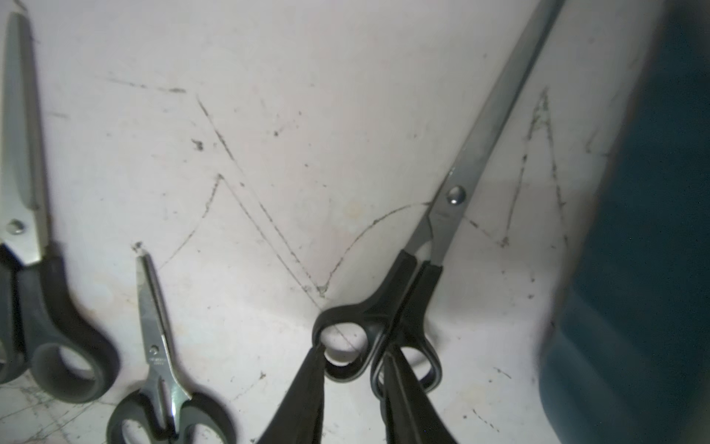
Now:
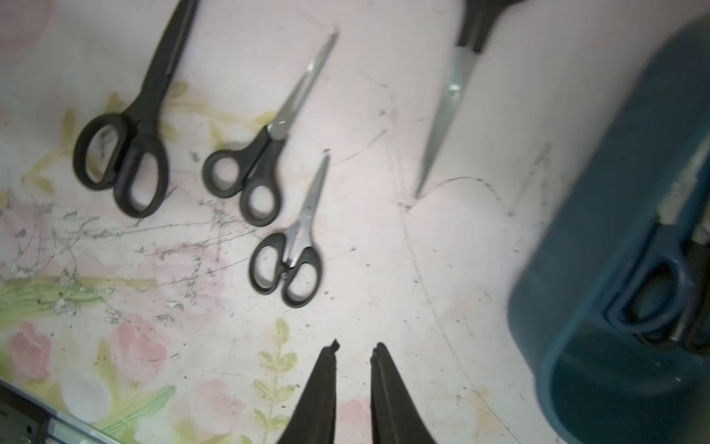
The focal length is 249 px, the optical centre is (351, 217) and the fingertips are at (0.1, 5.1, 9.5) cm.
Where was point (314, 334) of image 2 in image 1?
out of view
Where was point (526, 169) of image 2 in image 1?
[515, 155]
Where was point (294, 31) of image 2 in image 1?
out of view
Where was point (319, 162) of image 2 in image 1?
[136, 268]
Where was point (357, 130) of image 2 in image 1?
[169, 193]
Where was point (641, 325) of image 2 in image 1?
out of view
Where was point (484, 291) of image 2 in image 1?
[495, 367]
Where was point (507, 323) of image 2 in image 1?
[541, 401]
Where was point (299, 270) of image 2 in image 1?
[193, 432]
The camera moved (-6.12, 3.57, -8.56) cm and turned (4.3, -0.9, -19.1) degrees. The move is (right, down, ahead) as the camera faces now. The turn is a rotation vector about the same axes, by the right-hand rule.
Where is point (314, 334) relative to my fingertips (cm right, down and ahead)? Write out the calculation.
Same point in image 1: out of view, so can't triangulate
Depth by eye ≈ 21.6 cm
Right of the camera ≈ -3.2 cm
Down from the camera ≈ 9.4 cm
From the fingertips = (right, down, depth) − fingertips = (-3.2, 9.4, 21.6) − (0.1, 5.1, 9.5) = (-3.3, 4.3, 12.1) cm
Between the fingers? no
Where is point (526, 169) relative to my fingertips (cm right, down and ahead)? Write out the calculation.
Same point in image 1: (515, 155)
Lens distortion: small
Without the rotation = (515, 155) rotated by (-4.3, 0.9, 19.1) degrees = (528, 231)
Shift in y = 231 − 169 = 62 px
Pixels from centre = 231 − 217 = 14 px
Depth = (focal length × move down − pixels from centre × move ahead) ÷ shift = (249 × 3.57 − 14 × (-8.56)) ÷ 62 = (888.93 − (-119.84)) ÷ 62 = 1008.77 ÷ 62 = 16.3 cm
Right of the camera ≈ 11.5 cm
Down from the camera ≈ -2.9 cm
From the fingertips = (right, down, depth) − fingertips = (11.5, -2.9, 16.3) − (0.1, 5.1, 9.5) = (11.4, -8.0, 6.8) cm
Between the fingers? no
